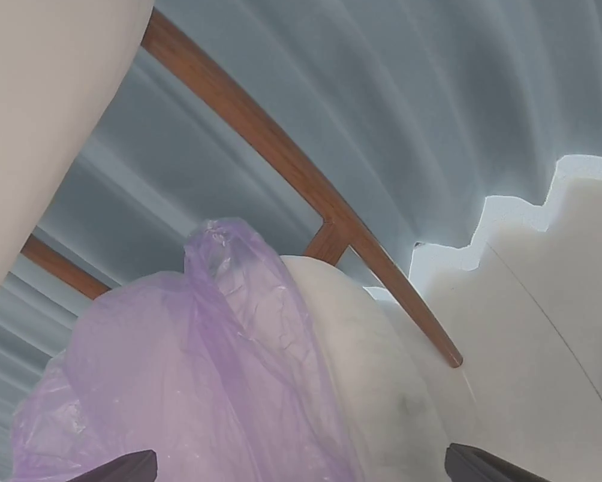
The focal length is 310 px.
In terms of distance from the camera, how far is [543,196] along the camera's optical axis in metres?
0.551

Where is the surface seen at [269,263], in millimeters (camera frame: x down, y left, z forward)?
(13, 19, 184)

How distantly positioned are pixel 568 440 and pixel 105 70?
668 millimetres

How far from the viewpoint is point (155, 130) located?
0.465 m

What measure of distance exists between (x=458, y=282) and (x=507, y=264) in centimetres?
10.8

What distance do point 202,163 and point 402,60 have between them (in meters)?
0.352

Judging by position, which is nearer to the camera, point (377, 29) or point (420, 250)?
point (377, 29)

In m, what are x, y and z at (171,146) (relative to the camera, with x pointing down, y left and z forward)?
(-0.157, 0.205, 0.480)

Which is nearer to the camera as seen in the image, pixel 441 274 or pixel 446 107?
pixel 446 107

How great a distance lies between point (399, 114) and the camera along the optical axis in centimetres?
45.8

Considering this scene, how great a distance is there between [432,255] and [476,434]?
0.404 metres

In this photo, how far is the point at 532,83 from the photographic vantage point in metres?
0.461

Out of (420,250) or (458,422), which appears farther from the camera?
(420,250)

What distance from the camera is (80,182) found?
464mm

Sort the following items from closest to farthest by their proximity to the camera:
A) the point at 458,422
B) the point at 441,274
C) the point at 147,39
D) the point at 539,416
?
the point at 147,39 < the point at 539,416 < the point at 458,422 < the point at 441,274

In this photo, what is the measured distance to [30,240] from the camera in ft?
0.975

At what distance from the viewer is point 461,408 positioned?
0.436 metres

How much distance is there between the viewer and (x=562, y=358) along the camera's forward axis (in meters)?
0.384

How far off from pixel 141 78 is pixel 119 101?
0.051 meters

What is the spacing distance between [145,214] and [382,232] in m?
0.452

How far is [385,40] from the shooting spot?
1.358 feet

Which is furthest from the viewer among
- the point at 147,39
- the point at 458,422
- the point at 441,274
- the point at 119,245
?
the point at 441,274

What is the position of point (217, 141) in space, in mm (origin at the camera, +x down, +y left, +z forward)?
(-169, 137, 508)
